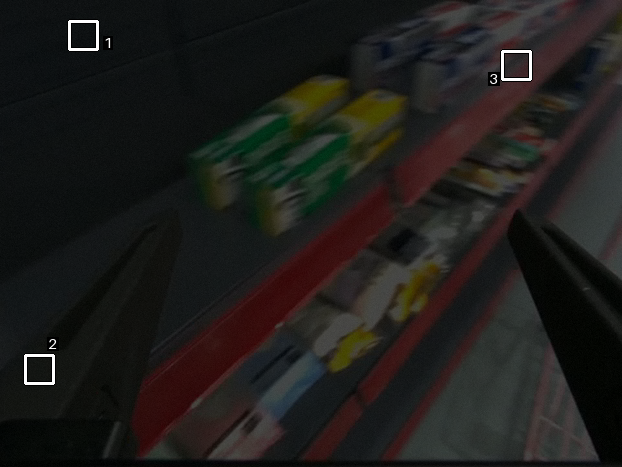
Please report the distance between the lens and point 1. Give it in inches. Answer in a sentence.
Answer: From where the picture was taken, point 1 is about 18.2 inches away.
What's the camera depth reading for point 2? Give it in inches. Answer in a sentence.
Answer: In camera coordinates, point 2 has a depth of 3.1 inches.
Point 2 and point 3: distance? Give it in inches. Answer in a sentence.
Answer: Taking depth into account, point 2 and point 3 are 25.3 inches apart.
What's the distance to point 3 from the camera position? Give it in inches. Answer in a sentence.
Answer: Seen from the camera, point 3 lies at a depth of 22.6 inches.
